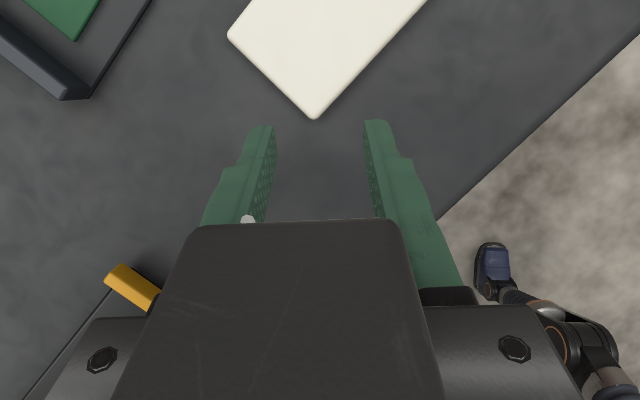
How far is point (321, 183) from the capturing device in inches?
9.11

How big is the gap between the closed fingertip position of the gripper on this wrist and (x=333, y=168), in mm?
63

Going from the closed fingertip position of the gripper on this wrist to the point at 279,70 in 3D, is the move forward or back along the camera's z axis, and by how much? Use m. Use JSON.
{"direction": "forward", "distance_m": 0.037}

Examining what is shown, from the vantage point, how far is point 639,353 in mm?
1361

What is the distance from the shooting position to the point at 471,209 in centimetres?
119.9

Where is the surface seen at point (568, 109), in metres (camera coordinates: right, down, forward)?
(0.762, -0.277, 1.089)

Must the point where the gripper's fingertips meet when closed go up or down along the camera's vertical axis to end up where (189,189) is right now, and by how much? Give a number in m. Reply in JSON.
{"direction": "down", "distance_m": 0.022}

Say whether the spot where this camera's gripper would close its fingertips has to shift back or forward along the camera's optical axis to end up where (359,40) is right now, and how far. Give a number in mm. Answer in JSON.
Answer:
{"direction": "forward", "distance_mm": 30}

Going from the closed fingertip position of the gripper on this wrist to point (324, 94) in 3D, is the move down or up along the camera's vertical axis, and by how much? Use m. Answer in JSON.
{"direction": "up", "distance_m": 0.033}

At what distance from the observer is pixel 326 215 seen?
0.782 feet

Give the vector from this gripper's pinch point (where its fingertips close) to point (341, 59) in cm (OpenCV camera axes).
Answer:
(1.2, -5.1, 3.4)

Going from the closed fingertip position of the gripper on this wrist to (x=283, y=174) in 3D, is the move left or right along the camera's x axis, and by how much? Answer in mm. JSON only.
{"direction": "left", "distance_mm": 23}

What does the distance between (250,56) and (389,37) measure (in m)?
0.078

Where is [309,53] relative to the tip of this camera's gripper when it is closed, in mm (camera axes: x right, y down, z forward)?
(-6, -54, 33)

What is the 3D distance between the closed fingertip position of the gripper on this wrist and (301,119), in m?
0.058

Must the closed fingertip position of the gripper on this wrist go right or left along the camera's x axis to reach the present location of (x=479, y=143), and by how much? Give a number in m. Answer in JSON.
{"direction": "right", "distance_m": 0.099}

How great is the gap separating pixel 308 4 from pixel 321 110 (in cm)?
5.6

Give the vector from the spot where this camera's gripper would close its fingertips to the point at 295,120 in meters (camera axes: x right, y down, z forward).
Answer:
(-0.015, -0.020, 0.053)

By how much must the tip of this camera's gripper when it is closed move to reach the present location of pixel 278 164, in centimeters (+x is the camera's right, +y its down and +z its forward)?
(-2.6, 0.6, 6.2)

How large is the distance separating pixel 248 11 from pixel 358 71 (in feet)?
0.224
